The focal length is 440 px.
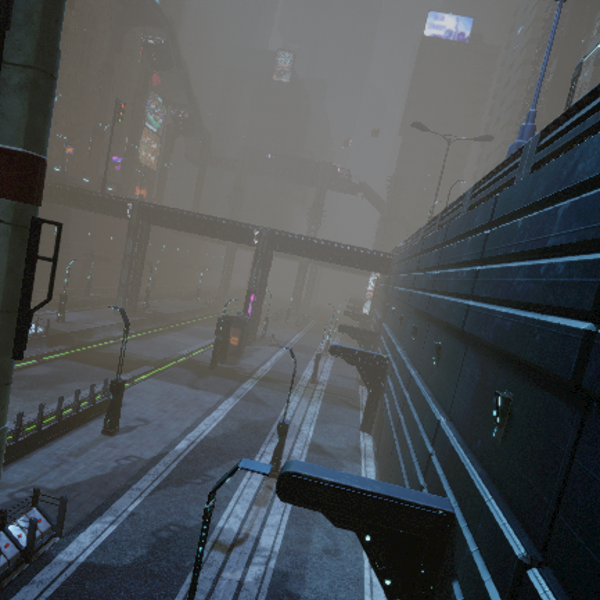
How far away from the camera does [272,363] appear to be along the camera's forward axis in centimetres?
4009

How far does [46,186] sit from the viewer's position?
153 ft

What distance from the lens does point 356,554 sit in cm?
1452

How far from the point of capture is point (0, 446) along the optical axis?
10959 mm

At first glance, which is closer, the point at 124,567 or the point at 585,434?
the point at 585,434

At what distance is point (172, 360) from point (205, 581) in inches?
990

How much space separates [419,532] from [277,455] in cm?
1061

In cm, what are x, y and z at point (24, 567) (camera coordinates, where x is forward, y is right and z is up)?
(1122, -709, -692)

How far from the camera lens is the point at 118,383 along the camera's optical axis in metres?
19.4

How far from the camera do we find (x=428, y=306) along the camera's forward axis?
56.1ft

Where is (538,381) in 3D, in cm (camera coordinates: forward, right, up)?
(692, 380, -132)

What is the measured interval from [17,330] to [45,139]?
14.7 ft

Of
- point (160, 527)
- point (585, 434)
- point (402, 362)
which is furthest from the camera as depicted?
point (402, 362)

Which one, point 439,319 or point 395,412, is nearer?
point 439,319

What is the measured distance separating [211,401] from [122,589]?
51.5ft

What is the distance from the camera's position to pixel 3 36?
10070 millimetres

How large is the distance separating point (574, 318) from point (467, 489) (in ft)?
13.0

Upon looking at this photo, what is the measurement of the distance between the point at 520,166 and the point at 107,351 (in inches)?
1352

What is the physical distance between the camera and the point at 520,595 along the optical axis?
5477 mm

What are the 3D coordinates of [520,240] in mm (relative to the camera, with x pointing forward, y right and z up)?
(8692, 4335, 1141)

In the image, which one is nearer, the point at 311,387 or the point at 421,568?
the point at 421,568

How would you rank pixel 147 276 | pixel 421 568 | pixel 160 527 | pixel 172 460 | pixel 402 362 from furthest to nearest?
1. pixel 147 276
2. pixel 402 362
3. pixel 172 460
4. pixel 160 527
5. pixel 421 568

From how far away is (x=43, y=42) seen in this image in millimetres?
10029
